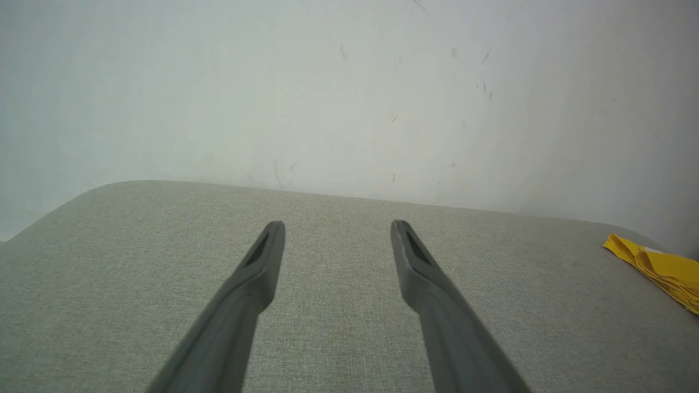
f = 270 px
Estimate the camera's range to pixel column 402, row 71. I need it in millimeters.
I'd estimate 494 millimeters.
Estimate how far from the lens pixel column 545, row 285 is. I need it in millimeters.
Approximately 286 millimeters.
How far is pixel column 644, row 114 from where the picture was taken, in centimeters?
It's 53.7 centimeters away.
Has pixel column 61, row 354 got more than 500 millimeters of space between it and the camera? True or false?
false
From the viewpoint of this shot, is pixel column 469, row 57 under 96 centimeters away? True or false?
true
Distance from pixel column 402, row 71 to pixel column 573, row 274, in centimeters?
Looks like 40.3 centimeters.
